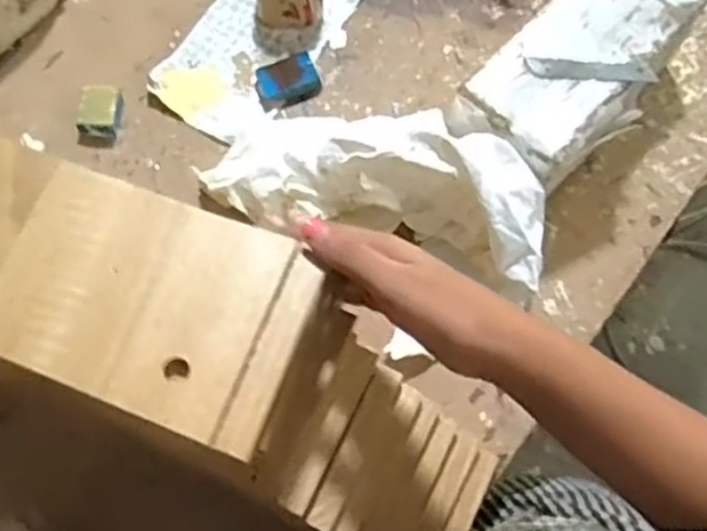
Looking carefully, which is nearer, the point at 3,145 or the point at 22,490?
the point at 3,145

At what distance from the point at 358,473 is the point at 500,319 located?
0.586 ft

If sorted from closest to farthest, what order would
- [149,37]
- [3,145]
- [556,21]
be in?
1. [3,145]
2. [556,21]
3. [149,37]

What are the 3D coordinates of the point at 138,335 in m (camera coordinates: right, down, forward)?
(-0.118, 0.038, 0.407)

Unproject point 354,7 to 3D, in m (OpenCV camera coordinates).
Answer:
(0.000, -0.262, 0.765)

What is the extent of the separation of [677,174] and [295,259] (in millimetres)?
438

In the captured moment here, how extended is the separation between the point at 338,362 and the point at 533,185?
8.57 inches

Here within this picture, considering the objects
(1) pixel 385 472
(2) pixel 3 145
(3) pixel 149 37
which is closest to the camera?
(2) pixel 3 145

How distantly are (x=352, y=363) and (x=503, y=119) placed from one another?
0.23 m

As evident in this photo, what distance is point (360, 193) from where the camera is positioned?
2.224 ft

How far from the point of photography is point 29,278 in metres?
0.42

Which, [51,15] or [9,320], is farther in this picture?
[51,15]

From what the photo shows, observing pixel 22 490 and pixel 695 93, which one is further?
pixel 695 93

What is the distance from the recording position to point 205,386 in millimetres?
399

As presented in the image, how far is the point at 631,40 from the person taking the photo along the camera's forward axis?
0.64 meters

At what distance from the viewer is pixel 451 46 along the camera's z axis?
756 millimetres

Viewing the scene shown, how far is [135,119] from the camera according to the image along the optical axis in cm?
70.8

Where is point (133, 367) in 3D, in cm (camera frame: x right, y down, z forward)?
(-11.9, 5.5, 40.1)

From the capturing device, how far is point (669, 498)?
410mm

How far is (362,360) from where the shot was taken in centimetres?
52.9

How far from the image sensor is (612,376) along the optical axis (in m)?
0.41

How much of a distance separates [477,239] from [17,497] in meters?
0.42
